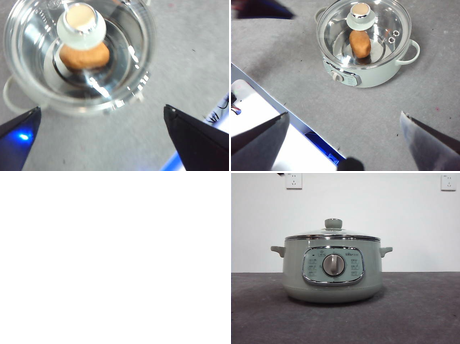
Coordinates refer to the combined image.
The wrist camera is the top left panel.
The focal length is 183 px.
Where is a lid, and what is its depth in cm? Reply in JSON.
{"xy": [132, 38], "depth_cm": 36.0}
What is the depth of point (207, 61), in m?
0.455
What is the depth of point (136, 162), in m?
0.389
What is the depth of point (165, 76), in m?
0.439
